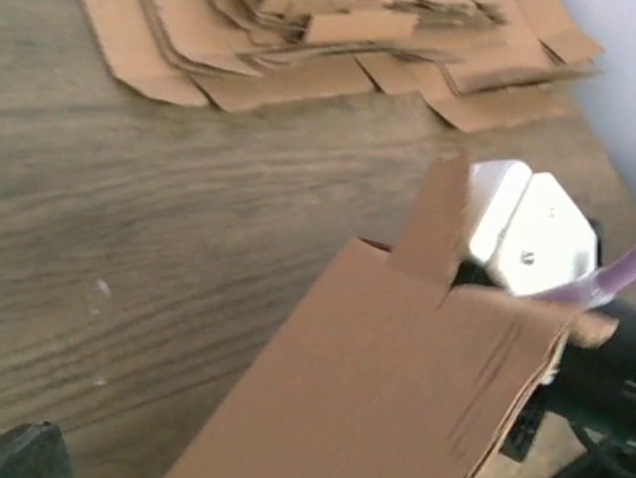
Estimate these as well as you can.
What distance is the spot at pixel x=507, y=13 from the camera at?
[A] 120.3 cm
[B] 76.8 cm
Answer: B
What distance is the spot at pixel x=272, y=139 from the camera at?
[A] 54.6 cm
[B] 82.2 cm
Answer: A
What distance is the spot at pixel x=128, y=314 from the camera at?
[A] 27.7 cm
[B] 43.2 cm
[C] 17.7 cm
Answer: B
